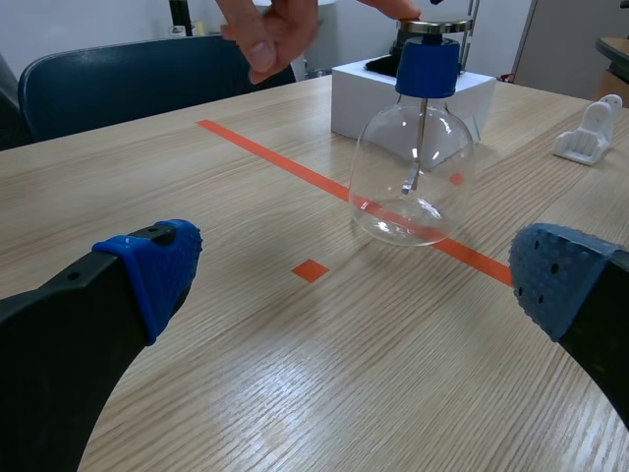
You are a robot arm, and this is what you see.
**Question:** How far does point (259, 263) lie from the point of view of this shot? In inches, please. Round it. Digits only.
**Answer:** 11

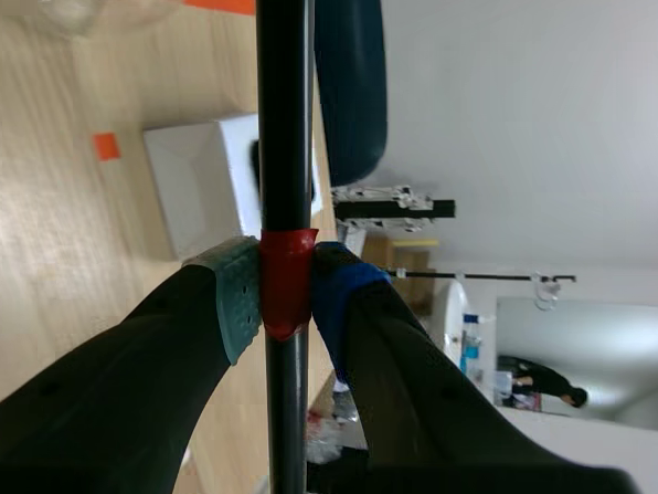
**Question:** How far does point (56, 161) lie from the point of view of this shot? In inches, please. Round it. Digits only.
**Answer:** 11

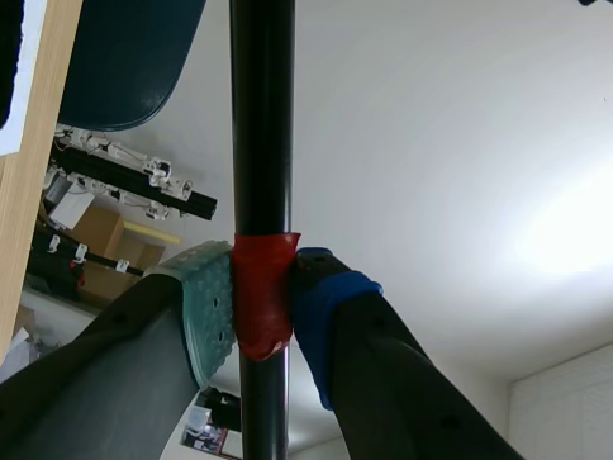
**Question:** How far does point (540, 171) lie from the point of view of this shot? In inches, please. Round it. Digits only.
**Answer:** 60

